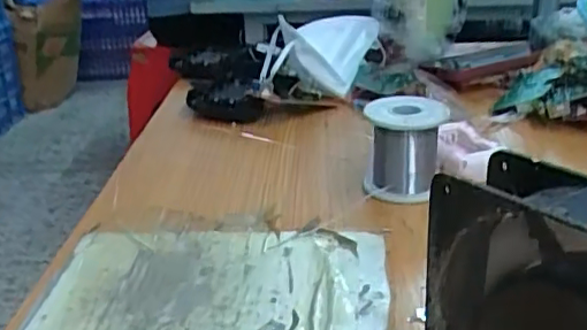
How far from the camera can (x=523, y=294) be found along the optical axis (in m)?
0.26

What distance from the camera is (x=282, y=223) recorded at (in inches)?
18.50

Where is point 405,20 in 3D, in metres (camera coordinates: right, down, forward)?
(0.137, -0.177, 0.820)

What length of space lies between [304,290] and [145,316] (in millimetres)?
91

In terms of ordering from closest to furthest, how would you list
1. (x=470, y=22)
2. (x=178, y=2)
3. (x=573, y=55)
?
(x=573, y=55) → (x=470, y=22) → (x=178, y=2)

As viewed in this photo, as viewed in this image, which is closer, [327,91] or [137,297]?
[137,297]

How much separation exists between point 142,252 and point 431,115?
22.6cm

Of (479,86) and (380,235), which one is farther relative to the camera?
(479,86)

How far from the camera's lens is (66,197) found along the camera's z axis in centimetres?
214.1

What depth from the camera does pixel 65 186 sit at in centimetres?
220.7

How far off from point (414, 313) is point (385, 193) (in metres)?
0.14

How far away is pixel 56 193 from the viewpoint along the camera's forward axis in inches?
86.38

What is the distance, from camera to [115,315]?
38.0 cm

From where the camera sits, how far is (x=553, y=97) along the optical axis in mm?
638

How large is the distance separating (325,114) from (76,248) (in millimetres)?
312

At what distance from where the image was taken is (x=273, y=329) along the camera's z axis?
36.4 cm

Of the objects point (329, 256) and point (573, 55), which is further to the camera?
point (573, 55)

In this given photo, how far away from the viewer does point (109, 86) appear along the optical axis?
9.324ft

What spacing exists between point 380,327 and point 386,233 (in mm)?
105

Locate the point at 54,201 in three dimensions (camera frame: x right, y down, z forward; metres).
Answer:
(-0.748, 0.115, 2.127)

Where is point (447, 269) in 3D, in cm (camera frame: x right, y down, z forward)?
(6.4, 4.3, 27.9)

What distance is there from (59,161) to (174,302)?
2207mm

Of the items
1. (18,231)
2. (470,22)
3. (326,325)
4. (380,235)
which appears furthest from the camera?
(18,231)
